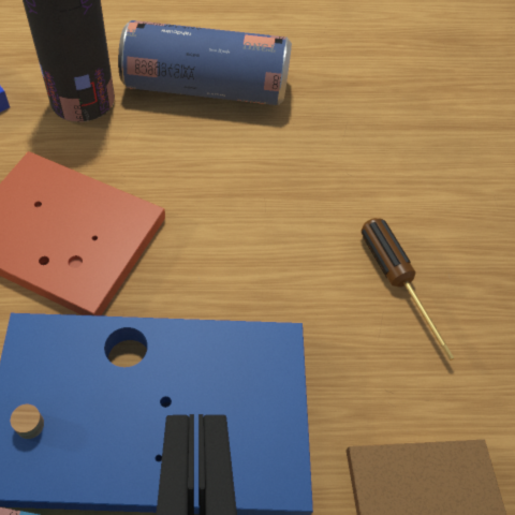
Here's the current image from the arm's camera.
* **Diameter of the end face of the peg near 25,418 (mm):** 16 mm
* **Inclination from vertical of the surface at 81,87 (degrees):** 0°
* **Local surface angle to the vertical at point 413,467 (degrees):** 90°
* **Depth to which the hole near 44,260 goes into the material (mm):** 8 mm
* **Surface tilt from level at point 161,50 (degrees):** 37°
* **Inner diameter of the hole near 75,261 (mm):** 10 mm
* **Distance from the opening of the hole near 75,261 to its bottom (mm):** 4 mm
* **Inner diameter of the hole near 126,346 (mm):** 27 mm
